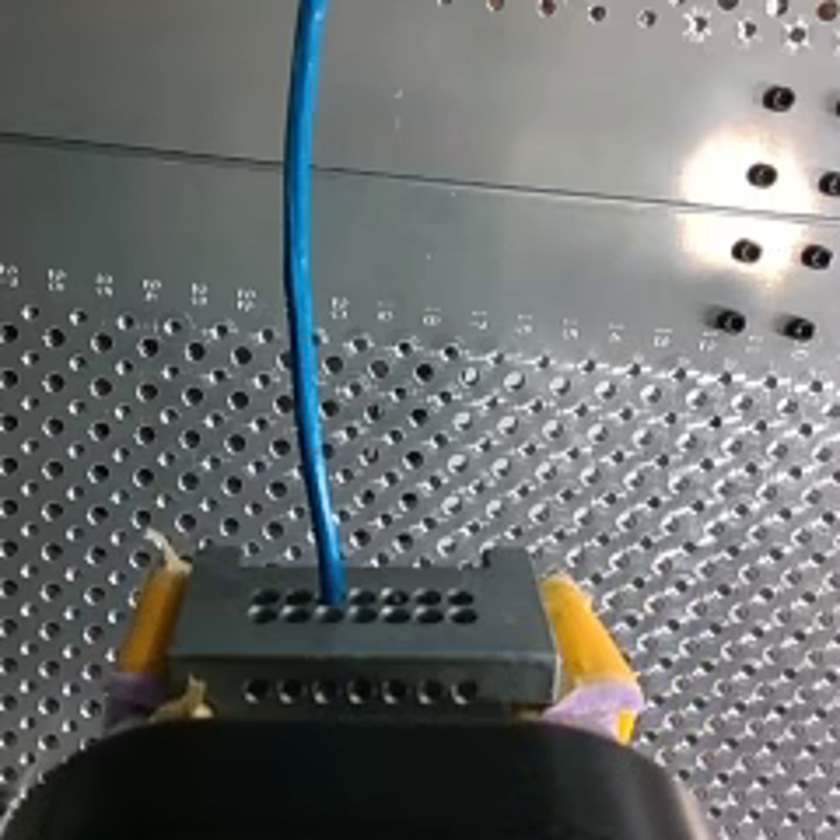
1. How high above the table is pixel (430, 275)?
0.0 cm
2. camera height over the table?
44.8 cm
